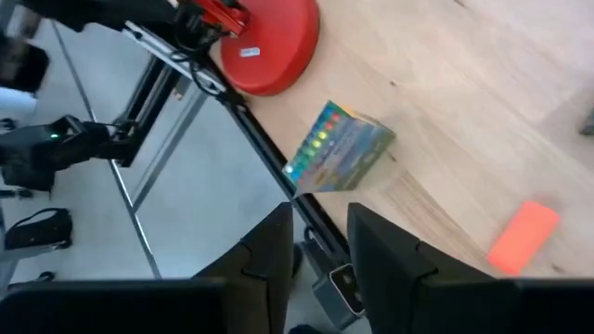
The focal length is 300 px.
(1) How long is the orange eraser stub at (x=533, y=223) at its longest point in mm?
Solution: 58
